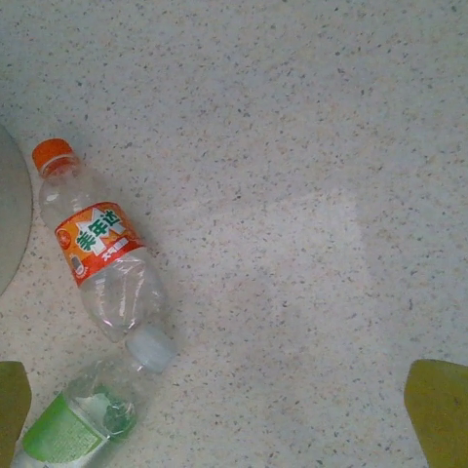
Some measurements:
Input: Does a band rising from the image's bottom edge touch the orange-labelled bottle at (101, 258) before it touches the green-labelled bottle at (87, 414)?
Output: no
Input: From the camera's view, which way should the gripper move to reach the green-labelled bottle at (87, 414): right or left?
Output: left
